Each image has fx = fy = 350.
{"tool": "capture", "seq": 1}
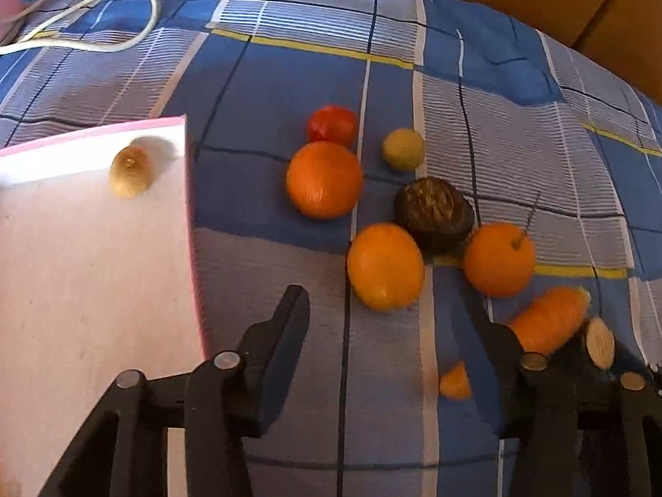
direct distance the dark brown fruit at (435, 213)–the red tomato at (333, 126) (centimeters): 7.4
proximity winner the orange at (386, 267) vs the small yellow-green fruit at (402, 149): orange
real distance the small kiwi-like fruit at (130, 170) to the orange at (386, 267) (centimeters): 13.5
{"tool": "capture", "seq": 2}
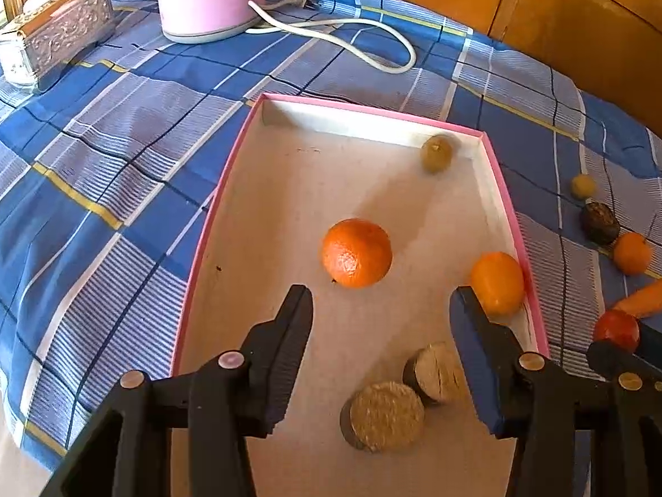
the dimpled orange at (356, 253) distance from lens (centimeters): 17.7
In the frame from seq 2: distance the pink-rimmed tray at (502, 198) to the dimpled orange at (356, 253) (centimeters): 12.1
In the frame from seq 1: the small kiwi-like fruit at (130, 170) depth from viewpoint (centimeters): 14.0
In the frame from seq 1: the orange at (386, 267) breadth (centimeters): 3.4
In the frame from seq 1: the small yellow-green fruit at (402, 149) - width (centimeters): 2.7
